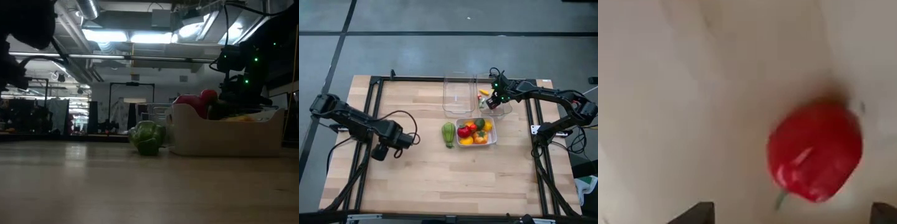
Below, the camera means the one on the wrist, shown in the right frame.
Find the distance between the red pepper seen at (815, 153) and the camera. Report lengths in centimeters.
13.8 cm.
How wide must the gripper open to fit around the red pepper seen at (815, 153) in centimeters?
3.4 cm.
